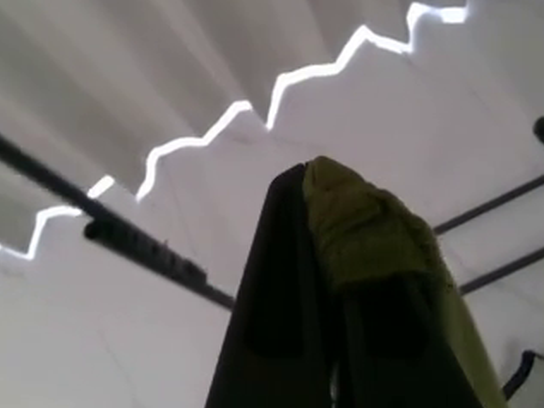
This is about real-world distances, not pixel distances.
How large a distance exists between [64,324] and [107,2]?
85.8cm

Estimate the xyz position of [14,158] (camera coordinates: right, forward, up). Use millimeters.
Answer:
(-242, 515, 43)

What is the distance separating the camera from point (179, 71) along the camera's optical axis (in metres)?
1.34

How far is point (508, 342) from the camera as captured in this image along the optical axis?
3.676 ft

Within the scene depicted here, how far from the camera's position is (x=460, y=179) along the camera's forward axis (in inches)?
50.34

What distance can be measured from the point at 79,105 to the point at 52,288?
1.804 ft

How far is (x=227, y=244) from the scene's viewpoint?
141.3cm

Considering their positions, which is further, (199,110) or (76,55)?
(199,110)

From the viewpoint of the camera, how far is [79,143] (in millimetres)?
1364

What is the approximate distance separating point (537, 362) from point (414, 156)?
52.5 cm

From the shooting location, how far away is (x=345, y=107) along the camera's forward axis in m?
1.45

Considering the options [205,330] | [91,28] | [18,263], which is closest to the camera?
[91,28]

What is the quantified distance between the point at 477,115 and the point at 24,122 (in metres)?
1.06

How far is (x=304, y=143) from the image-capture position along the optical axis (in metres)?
1.45

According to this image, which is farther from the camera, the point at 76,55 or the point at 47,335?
the point at 47,335

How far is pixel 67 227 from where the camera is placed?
62.95 inches

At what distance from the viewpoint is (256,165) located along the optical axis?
4.826 feet

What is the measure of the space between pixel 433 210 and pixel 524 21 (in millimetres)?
551

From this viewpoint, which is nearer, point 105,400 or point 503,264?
point 503,264

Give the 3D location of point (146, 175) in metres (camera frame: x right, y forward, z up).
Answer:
(-0.354, 1.570, 0.081)

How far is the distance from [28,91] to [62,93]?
0.08m

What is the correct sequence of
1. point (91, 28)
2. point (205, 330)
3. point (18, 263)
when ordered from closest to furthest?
1. point (91, 28)
2. point (205, 330)
3. point (18, 263)

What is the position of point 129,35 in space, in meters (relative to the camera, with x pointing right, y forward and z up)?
(-0.309, 1.192, 0.369)
